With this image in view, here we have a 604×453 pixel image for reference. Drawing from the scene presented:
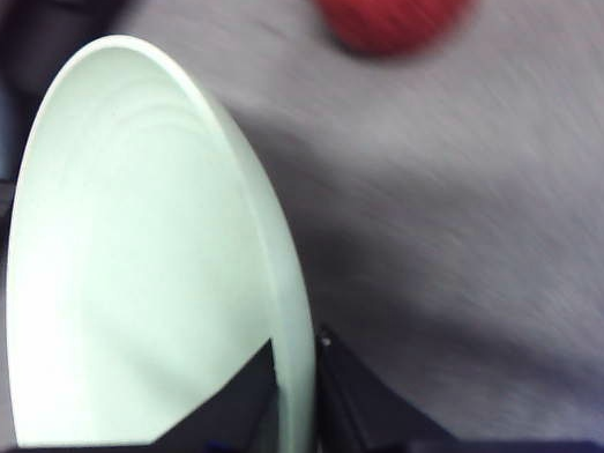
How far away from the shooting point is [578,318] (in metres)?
0.185

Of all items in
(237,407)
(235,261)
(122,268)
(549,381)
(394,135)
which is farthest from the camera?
(394,135)

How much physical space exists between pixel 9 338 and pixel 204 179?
132 millimetres

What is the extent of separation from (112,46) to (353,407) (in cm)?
12.9

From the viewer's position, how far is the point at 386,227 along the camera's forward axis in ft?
0.733

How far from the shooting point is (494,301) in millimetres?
197

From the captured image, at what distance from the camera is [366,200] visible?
0.231 m

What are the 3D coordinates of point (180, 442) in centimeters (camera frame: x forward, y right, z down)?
(7.7, -1.8, 3.2)

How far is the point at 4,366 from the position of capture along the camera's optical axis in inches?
12.48

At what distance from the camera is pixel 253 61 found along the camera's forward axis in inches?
11.30

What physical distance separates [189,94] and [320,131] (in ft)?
0.469

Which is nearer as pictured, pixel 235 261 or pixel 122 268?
pixel 235 261

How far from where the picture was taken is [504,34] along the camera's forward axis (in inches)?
8.94

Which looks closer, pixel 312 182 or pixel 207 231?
pixel 207 231

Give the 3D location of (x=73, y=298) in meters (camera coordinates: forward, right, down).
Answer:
(0.225, -0.097, 0.031)

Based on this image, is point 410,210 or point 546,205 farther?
point 410,210

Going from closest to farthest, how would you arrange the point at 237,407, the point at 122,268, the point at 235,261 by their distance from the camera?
the point at 237,407, the point at 235,261, the point at 122,268

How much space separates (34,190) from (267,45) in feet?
0.461

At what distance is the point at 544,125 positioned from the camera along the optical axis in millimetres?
208

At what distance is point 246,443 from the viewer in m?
0.076

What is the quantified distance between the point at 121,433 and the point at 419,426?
0.493 ft

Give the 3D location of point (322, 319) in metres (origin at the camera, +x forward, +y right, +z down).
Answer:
(0.226, 0.009, 0.040)

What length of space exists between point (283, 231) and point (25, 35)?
14.13 inches
